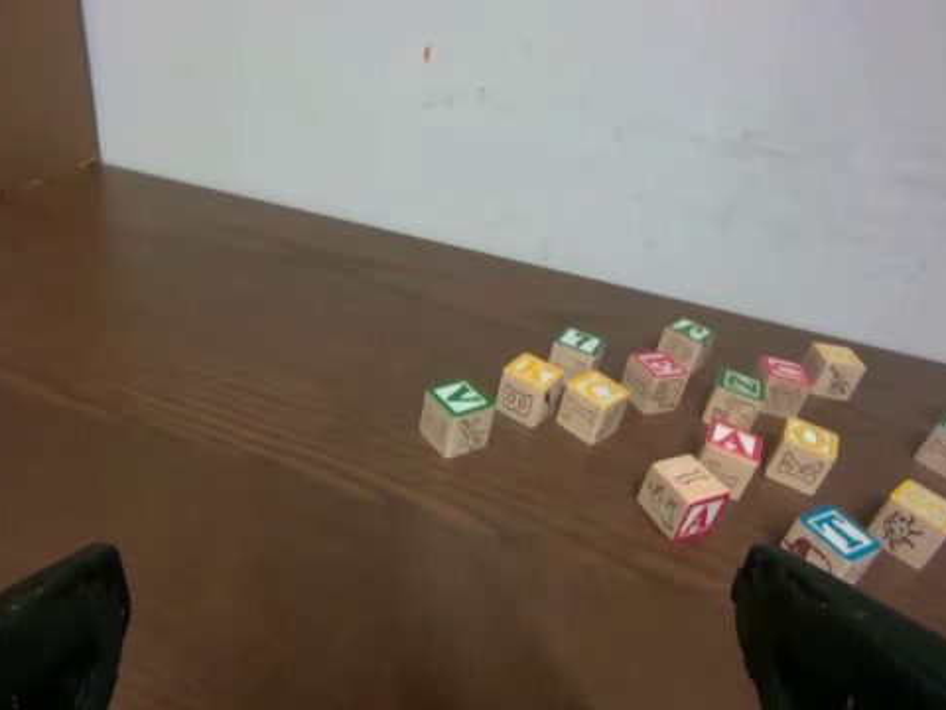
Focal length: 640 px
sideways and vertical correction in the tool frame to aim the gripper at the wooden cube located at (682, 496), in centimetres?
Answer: 12.9 right; 13.2 down
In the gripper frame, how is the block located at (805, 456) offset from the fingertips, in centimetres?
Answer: 22.1 right; 14.5 down; 23.8 forward
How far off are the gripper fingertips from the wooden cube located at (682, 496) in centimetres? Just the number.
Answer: 26.2
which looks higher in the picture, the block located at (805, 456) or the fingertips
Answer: the block located at (805, 456)
